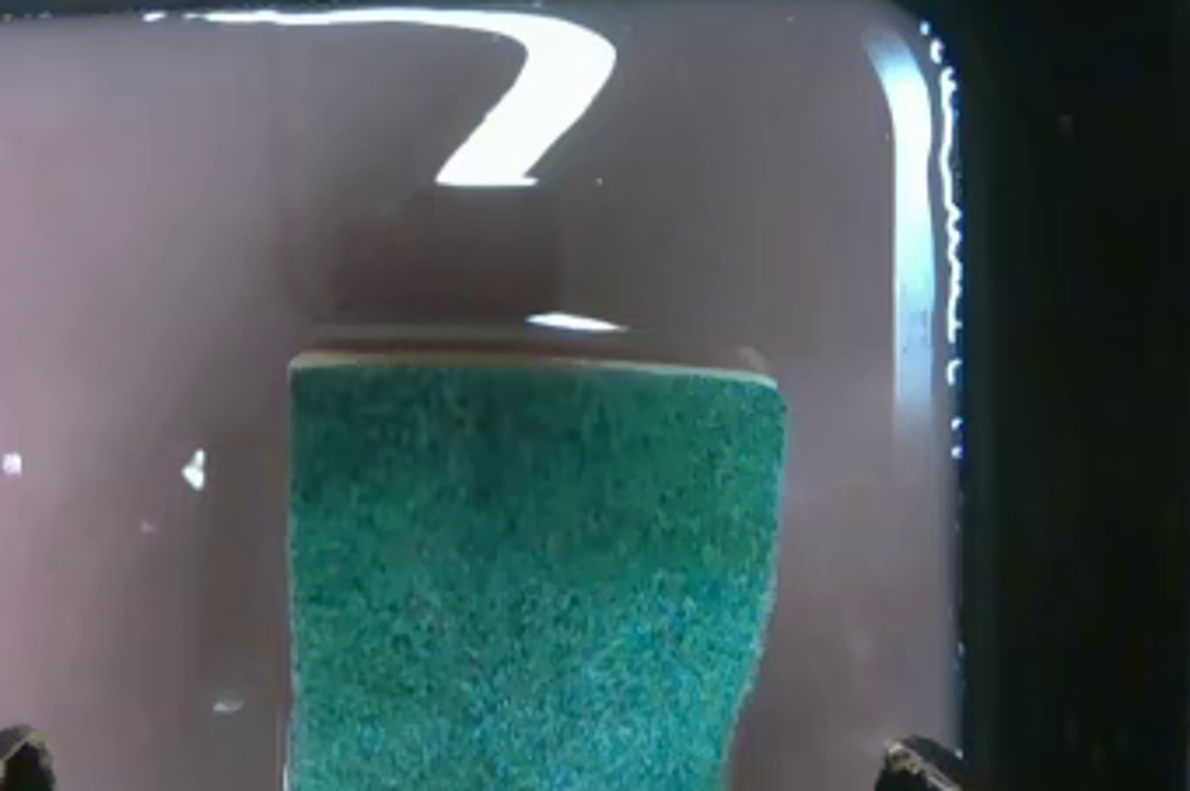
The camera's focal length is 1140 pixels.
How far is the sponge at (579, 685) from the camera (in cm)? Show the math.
Real span ~ 5.0 cm
Edge pixels: (296, 683), (748, 687)
Span in the image = sqrt((748 - 296)**2 + (687 - 683)**2) = 452 px
Distance from the camera = focal length * real span / span in the image = 1140 * 5.0 / 452 = 12.6 cm
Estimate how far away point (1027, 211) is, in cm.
13.7
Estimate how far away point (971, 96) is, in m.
0.14
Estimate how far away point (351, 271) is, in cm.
14.9
